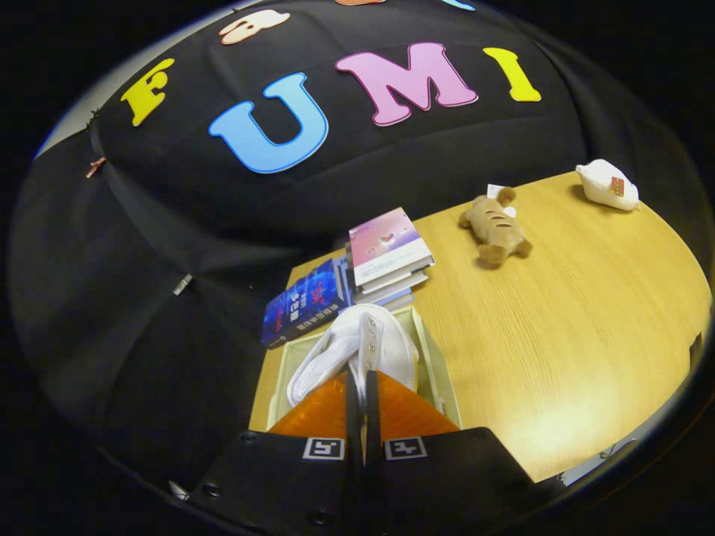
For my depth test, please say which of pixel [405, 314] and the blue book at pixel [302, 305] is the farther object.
the blue book at pixel [302, 305]
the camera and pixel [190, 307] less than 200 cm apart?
yes
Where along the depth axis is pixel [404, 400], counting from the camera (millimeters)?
100 mm
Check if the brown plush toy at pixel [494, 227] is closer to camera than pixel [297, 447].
no
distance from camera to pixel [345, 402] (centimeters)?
10.1 cm
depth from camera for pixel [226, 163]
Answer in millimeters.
594 mm
